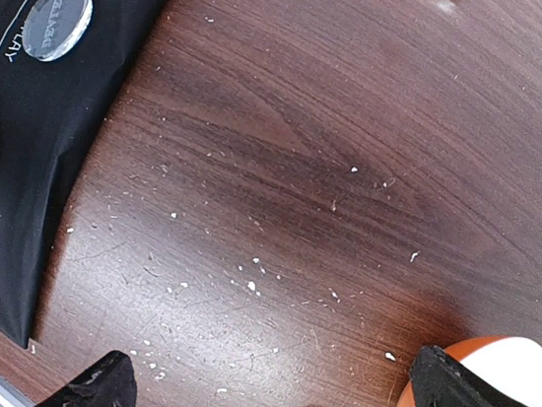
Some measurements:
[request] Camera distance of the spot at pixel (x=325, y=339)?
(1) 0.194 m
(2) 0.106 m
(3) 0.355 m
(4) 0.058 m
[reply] 1
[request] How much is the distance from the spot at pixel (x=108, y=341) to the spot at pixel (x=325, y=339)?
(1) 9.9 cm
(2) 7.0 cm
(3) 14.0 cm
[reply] 3
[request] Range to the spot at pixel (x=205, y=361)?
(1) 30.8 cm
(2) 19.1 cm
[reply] 2
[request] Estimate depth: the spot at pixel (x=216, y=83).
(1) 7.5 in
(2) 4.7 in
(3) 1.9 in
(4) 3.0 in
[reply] 1
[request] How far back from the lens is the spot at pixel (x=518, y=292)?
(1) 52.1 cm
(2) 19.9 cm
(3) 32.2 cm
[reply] 2
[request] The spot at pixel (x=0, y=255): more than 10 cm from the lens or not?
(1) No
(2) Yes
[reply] 2
